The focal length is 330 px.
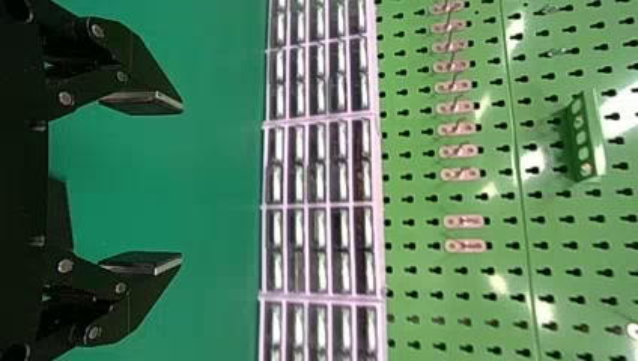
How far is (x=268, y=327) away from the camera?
0.578 m

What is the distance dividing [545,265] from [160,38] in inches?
29.70

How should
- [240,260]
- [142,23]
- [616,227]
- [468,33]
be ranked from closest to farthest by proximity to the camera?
[142,23] → [240,260] → [616,227] → [468,33]

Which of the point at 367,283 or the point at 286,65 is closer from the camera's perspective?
the point at 367,283

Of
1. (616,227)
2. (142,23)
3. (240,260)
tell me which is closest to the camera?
(142,23)

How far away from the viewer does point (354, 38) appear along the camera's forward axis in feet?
2.093

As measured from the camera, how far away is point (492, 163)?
674 millimetres

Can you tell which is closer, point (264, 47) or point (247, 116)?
point (247, 116)

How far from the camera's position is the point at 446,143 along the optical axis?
27.73 inches

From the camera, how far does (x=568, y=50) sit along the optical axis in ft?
2.202

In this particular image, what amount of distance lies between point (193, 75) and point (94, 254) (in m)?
0.277

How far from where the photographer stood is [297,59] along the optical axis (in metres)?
0.667

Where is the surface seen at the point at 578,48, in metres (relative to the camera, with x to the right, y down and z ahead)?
(0.535, -0.280, 0.666)

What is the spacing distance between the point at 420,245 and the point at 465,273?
0.102m

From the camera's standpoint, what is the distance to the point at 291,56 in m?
0.670

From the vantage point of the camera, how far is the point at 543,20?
0.694 meters

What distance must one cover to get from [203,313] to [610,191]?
0.752 m

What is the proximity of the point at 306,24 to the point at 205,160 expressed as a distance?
1.226 ft

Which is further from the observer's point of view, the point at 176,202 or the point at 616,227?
the point at 616,227

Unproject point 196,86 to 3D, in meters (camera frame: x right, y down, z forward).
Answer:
(-0.182, -0.142, 0.475)

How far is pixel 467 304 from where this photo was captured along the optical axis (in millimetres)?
644

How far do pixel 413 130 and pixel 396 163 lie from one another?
8.4 cm

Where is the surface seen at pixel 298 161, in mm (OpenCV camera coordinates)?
(-41, -41, 618)
